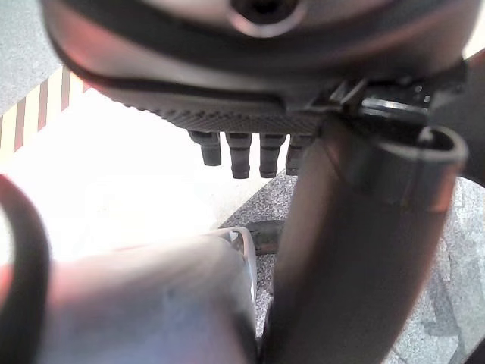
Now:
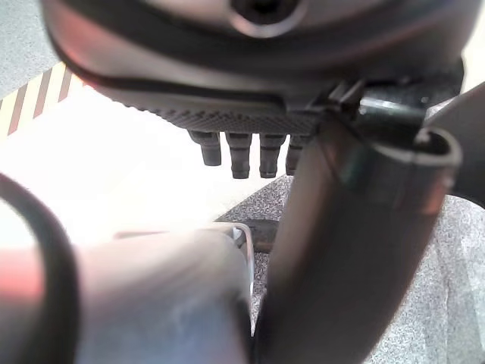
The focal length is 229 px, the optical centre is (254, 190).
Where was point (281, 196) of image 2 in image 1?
[279, 195]
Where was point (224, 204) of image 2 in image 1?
[224, 210]
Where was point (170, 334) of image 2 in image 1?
out of view
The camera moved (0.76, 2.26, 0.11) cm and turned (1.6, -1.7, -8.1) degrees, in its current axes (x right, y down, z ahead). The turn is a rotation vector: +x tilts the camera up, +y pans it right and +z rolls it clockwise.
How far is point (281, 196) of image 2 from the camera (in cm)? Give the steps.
Match in image 1: (279, 195)
Lens distortion: small
Without the rotation = (279, 195) rotated by (-1.6, 1.7, 8.1) degrees = (284, 205)
Shift in y = 205 - 196 = 9 px, too small to triangulate
Depth by eye: about 54.2 cm
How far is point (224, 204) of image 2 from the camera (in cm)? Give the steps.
Match in image 1: (224, 210)
Lens distortion: small
Without the rotation = (224, 210) rotated by (-1.6, 1.7, 8.1) degrees = (228, 212)
Shift in y = 212 - 204 = 8 px, too small to triangulate
Depth by eye: about 53.1 cm
